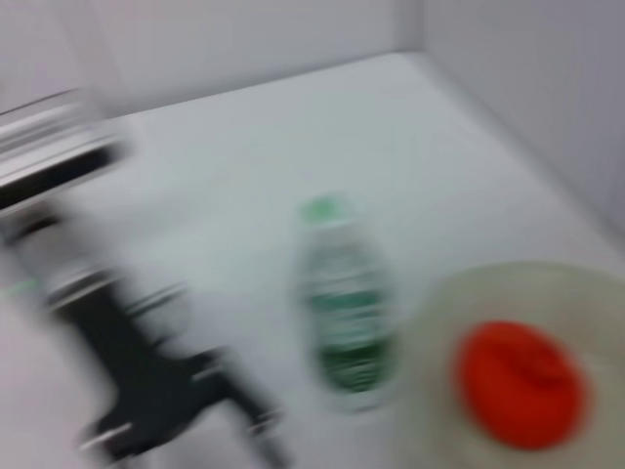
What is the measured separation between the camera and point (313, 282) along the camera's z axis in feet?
1.149

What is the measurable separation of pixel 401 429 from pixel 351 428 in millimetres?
36

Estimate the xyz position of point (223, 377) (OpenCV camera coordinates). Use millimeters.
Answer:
(-52, 77, 321)

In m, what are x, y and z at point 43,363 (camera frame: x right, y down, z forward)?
(-0.224, 0.104, 0.487)

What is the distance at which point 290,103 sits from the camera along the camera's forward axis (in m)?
0.748

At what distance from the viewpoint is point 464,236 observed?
1.830ft

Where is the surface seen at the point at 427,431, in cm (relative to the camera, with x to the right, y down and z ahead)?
(7.6, 13.6, 41.6)

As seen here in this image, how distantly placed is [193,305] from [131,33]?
1.219 ft

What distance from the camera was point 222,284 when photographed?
534 millimetres

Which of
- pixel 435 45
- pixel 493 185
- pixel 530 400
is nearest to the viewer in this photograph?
pixel 530 400

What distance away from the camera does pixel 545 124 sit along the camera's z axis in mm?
562

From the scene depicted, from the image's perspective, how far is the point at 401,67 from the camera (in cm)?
79.0

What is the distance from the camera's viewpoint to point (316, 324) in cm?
36.7

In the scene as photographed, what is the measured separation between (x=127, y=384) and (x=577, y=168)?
426 mm

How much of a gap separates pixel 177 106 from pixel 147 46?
7.9cm

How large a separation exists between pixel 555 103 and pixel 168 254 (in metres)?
0.383

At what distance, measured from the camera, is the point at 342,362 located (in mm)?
380

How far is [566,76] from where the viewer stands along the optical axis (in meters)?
0.510

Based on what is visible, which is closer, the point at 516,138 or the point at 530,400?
the point at 530,400

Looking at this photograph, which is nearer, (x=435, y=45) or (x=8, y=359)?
(x=8, y=359)

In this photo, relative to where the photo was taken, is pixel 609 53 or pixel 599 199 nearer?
pixel 609 53

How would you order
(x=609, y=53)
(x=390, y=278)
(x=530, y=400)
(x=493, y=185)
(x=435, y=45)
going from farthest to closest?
(x=435, y=45)
(x=493, y=185)
(x=390, y=278)
(x=609, y=53)
(x=530, y=400)

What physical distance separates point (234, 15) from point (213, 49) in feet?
0.166
